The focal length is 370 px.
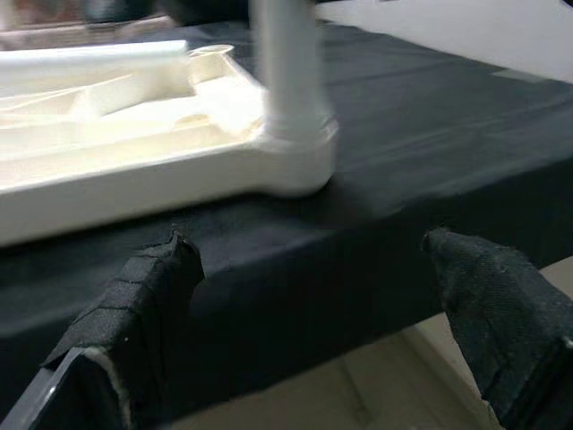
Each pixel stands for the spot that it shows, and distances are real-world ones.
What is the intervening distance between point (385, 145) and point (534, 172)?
103mm

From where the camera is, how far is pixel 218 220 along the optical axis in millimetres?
210

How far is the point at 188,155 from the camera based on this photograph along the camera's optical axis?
8.39 inches

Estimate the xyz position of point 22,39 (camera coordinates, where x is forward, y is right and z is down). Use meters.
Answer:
(0.994, -0.727, -0.476)

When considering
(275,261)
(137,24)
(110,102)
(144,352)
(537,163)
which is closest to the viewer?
(144,352)

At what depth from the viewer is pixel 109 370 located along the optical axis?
61 mm

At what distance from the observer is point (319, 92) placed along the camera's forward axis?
0.23 m

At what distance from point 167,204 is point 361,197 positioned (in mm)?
117

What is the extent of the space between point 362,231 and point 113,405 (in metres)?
0.16

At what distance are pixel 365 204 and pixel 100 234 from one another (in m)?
0.15

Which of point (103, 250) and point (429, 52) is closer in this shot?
point (103, 250)

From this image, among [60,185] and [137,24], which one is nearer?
[60,185]

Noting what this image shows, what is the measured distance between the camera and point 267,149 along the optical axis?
8.89 inches

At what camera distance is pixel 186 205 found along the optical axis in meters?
0.22

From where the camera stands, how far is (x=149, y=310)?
0.07m

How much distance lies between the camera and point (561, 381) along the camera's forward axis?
2.38 inches

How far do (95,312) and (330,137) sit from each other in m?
0.19

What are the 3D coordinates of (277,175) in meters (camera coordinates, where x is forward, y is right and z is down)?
(0.227, -0.006, -0.024)

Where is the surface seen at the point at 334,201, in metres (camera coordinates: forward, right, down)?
(0.222, 0.029, -0.007)

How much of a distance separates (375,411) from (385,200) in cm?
72.9

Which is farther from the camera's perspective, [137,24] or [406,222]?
[137,24]

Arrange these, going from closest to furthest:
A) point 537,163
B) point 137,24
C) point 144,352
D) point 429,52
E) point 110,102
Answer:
point 144,352, point 537,163, point 110,102, point 429,52, point 137,24

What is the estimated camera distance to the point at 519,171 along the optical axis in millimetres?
240
